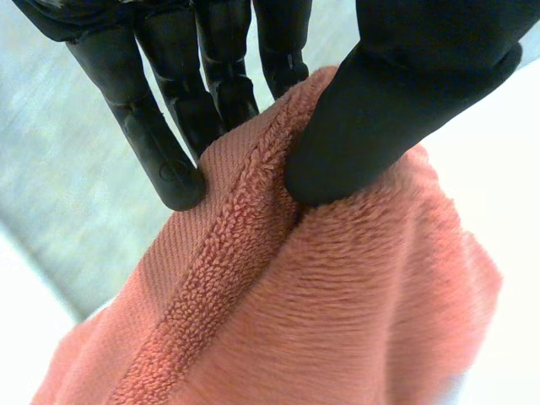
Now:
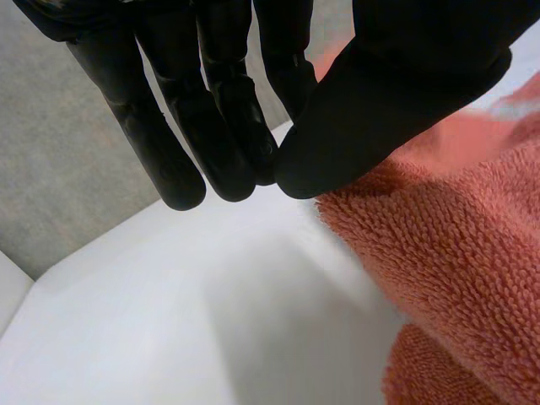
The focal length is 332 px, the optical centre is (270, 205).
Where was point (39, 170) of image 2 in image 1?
[99, 204]
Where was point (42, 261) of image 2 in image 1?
[92, 301]
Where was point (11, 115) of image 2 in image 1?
[79, 147]
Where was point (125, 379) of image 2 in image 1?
out of view
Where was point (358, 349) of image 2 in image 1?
out of view
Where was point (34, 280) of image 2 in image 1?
[81, 321]
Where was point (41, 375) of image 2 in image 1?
out of view
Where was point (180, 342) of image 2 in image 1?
out of view
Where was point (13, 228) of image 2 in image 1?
[66, 263]
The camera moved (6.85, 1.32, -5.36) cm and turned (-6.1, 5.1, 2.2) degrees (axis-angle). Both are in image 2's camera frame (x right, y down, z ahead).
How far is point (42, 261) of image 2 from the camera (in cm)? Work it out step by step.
Same point in image 1: (92, 301)
Lens distortion: small
Without the rotation = (92, 301) rotated by (6.1, -5.1, -2.2) degrees = (61, 275)
Disparity in x = 61 - 42 = 19 px
Pixels from centre = 61 - 270 = -209 px
Depth = (focal length * move right - pixels from centre * move ahead) / disparity = (332 * 6.85 - (-209) * (-5.36)) / 19 = (2274.2 - 1120.24) / 19 = 1153.96 / 19 = 60.7 cm
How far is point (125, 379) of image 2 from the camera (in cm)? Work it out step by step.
Same point in image 1: out of view, so can't triangulate
Estimated depth ≈ 26.6 cm
